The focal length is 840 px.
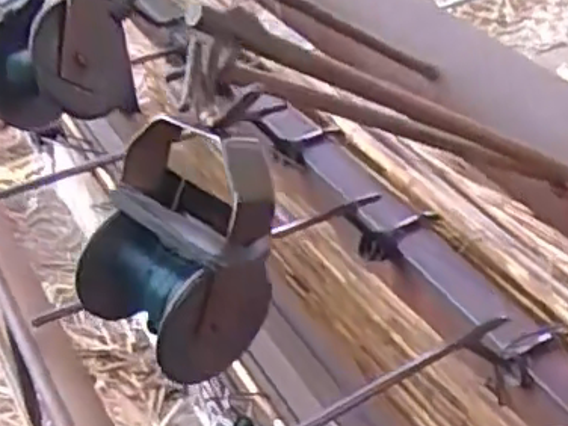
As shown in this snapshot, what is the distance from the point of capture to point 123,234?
272mm

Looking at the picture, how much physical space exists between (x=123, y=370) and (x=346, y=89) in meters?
1.372

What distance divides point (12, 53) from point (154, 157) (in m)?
0.115

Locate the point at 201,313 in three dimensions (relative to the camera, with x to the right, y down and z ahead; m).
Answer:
(-0.025, 0.030, 0.254)

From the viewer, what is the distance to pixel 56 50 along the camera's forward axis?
337 mm

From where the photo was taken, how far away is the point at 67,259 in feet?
7.567

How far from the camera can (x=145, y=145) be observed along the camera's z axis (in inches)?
10.50

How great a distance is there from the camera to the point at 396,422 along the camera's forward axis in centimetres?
114.6

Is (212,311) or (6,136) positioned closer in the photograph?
(212,311)

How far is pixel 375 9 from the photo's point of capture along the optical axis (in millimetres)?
632

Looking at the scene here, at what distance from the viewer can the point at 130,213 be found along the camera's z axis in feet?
0.868

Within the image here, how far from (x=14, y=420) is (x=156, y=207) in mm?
1684

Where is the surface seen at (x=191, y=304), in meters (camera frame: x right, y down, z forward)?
(-0.028, 0.027, 0.252)

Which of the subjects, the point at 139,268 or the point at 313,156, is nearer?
the point at 139,268

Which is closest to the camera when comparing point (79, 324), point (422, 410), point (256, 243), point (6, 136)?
point (256, 243)

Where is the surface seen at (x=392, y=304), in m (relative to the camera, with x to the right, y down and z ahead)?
(0.129, 0.109, 0.992)

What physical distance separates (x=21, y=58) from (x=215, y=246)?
15.6cm

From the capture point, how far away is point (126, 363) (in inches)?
73.50

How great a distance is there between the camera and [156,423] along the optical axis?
1.703 metres

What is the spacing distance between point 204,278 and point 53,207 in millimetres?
2121

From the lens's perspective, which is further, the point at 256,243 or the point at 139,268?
the point at 139,268

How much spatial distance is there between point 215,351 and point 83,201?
1.225 m

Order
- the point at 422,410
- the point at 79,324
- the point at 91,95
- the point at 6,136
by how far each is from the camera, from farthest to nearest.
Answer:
the point at 6,136
the point at 79,324
the point at 422,410
the point at 91,95
